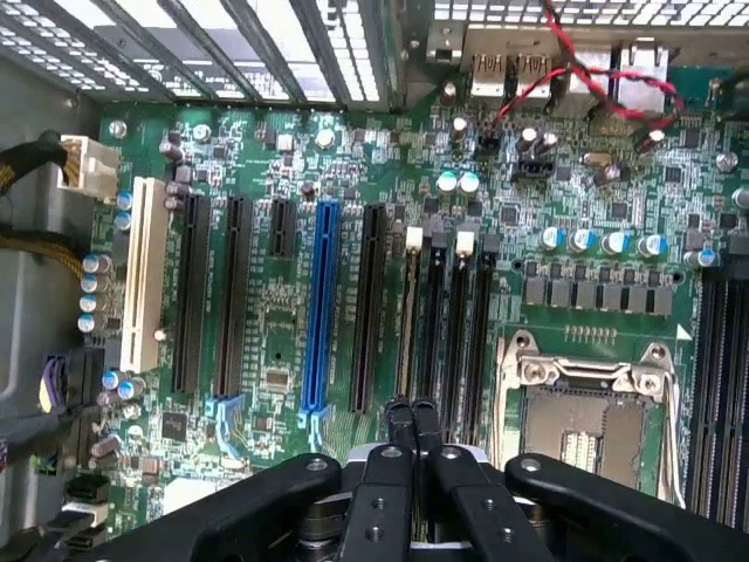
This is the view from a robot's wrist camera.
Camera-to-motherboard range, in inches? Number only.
8.2
